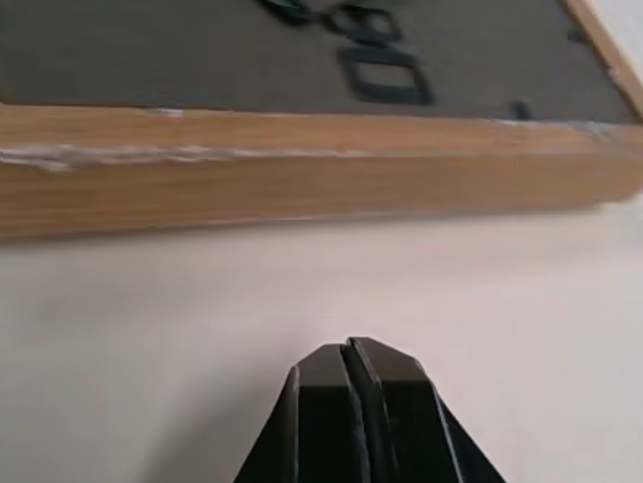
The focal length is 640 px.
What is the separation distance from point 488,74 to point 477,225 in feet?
0.117

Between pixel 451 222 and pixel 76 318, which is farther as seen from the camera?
pixel 451 222

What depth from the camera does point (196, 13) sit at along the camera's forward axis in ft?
0.398

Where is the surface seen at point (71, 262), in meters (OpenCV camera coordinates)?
(-0.042, 0.004, 0.105)

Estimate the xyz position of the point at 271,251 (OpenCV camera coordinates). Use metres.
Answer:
(-0.010, 0.002, 0.126)

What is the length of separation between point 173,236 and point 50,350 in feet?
0.102

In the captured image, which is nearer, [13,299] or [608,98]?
[13,299]

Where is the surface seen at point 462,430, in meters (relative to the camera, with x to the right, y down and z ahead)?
(0.016, 0.022, 0.071)

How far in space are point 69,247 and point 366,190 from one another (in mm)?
57

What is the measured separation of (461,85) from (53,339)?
0.332 ft

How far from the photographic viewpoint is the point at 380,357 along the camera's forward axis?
0.083 metres

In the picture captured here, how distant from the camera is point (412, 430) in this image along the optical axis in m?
0.068

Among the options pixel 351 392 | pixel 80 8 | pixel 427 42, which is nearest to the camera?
pixel 351 392

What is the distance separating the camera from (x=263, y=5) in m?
0.132

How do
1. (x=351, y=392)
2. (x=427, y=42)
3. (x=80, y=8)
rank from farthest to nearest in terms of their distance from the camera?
(x=427, y=42) > (x=80, y=8) > (x=351, y=392)

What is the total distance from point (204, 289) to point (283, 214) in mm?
22

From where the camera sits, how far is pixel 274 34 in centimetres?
12.8

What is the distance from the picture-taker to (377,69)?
136 mm

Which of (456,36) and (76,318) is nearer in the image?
(76,318)

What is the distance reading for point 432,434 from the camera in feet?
0.224

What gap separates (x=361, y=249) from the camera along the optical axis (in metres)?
0.138

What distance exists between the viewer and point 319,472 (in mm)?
62

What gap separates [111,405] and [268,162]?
4.7 cm
